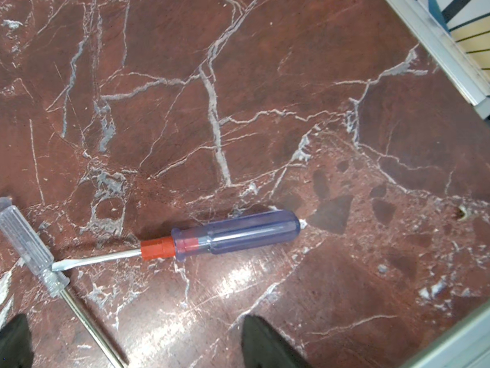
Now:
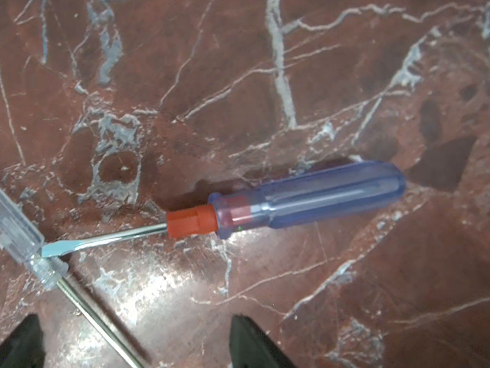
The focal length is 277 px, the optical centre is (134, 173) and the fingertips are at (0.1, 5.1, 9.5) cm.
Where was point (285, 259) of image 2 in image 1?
[228, 280]
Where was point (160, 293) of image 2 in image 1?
[137, 305]
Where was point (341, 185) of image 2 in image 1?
[259, 224]
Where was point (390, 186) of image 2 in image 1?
[291, 226]
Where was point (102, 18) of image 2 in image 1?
[103, 110]
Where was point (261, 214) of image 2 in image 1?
[205, 244]
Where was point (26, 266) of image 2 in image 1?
[38, 279]
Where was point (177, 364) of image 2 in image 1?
[149, 365]
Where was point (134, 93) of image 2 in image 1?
[122, 158]
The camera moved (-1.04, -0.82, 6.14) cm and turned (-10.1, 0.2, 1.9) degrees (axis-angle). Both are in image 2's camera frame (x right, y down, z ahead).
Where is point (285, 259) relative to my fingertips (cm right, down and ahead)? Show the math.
Same point in image 1: (228, 280)
Lens distortion: small
With the camera's turn undone = (228, 280) rotated by (10.1, -0.2, -1.9) degrees = (225, 224)
Disparity in x = 225 - 285 = -60 px
Pixels from centre = 225 - 134 = 91 px
Depth = (focal length * move right - pixels from centre * move ahead) / disparity = (277 * (-1.04) - 91 * 6.14) / (-60) = (-288.08 - 558.74) / (-60) = -846.82 / (-60) = 14.1 cm
Right of the camera ≈ 7.7 cm
Down from the camera ≈ 4.1 cm
Offset = (right, down, depth) - fingertips = (7.7, 4.1, 14.1) - (0.1, 5.1, 9.5) = (7.6, -1.0, 4.6) cm
Between the fingers? no
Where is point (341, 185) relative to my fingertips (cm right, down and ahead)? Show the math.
Same point in image 1: (259, 224)
Lens distortion: small
With the camera's turn undone = (259, 224) rotated by (10.1, -0.2, -1.9) degrees = (257, 171)
Disparity in x = 257 - 341 = -84 px
Pixels from centre = 257 - 134 = 123 px
Depth = (focal length * move right - pixels from centre * move ahead) / disparity = (277 * (-1.04) - 123 * 6.14) / (-84) = (-288.08 - 755.22) / (-84) = -1043.3 / (-84) = 12.4 cm
Right of the camera = (x - centre x) * depth / focal length = (341 - 134) * 12.4 / 277 = 9.3 cm
Down from the camera = (y - centre y) * depth / focal length = (185 - 173) * 12.4 / 277 = 0.5 cm
Offset = (right, down, depth) - fingertips = (9.3, 0.5, 12.4) - (0.1, 5.1, 9.5) = (9.2, -4.6, 2.9) cm
Between the fingers? no
